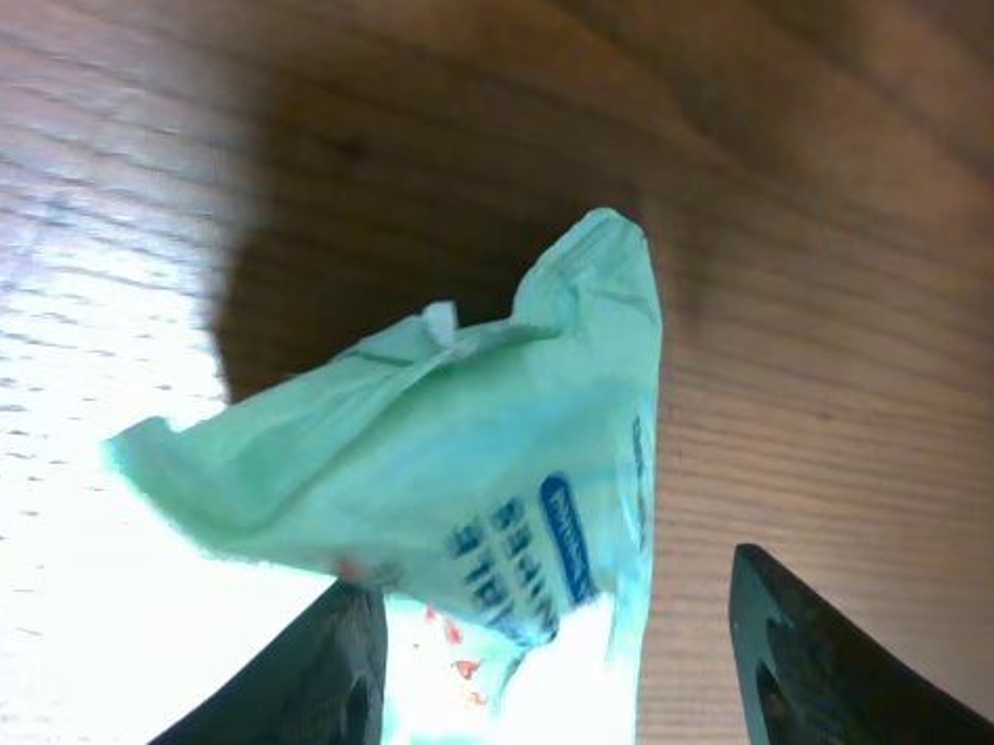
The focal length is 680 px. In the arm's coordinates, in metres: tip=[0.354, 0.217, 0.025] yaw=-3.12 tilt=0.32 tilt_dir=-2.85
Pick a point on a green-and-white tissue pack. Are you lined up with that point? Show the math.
Green-and-white tissue pack: pixel (433, 473)
Where the gripper would land: (527, 587)
Gap right in the image ≈ -0.013 m
Gap up in the image ≈ 0.019 m
Image right, in the arm's axes = (cos(yaw), sin(yaw)) = (cos(-3.12), sin(-3.12)) = (-1.000, -0.022)
Image up, in the arm's axes = (-sin(yaw), cos(yaw)) = (0.022, -1.000)
Move = gap right × image right + gap up × image up = -0.013 × (-1.000, -0.022) + 0.019 × (0.022, -1.000) = (0.013, -0.019) m
Target = tip + move = (0.354, 0.217) + (0.013, -0.019) = (0.367, 0.198) m
Distance to move = √(0.013² + (-0.019)²) = 0.023 m
Lined up (within 0.02 m)? 0.023 ≥ 0.02, so no
